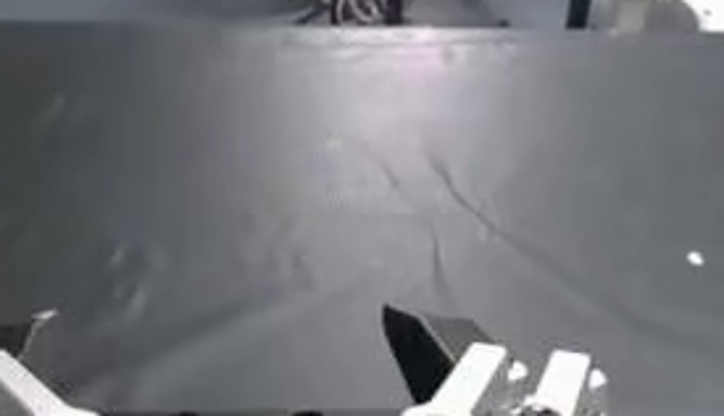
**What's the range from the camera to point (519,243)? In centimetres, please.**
Approximately 40.3 centimetres.

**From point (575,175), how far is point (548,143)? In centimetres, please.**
Close to 3.3 centimetres.

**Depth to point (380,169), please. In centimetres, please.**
The camera is 45.0 centimetres from point (380,169).

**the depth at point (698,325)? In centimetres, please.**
It's about 36.3 centimetres away.

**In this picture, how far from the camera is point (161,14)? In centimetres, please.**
Maybe 305.3 centimetres.

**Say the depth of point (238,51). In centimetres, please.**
57.6 centimetres.

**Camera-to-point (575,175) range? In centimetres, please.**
I'd estimate 45.9 centimetres.

